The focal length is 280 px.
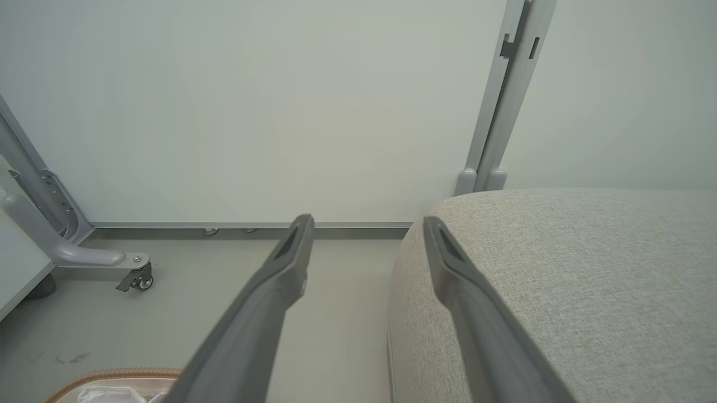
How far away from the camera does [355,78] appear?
0.503 meters

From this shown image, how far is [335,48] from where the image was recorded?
1.554ft

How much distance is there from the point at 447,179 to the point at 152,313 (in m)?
0.713

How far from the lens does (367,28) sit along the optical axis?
1.500 ft

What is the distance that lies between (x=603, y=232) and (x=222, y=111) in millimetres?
609

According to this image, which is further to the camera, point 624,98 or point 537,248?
point 624,98

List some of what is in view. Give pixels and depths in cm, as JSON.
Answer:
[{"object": "grey upright post", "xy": [504, 95], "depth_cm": 53.2}, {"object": "baseboard", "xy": [344, 234], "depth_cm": 77.9}]

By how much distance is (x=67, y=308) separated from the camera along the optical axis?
576 mm

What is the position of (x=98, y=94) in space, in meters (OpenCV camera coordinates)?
(-0.496, -0.205, 0.502)

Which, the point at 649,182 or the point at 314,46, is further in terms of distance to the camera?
the point at 649,182

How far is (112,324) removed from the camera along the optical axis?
1.803 ft

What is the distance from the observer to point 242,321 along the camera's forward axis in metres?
0.066

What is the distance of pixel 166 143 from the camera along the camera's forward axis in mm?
565

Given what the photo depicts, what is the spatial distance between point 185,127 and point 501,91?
635 mm

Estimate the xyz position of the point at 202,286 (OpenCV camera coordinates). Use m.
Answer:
(-0.362, 0.199, 0.633)

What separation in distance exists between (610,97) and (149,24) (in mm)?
857

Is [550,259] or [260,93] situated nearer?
[550,259]

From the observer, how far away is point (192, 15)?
435 millimetres
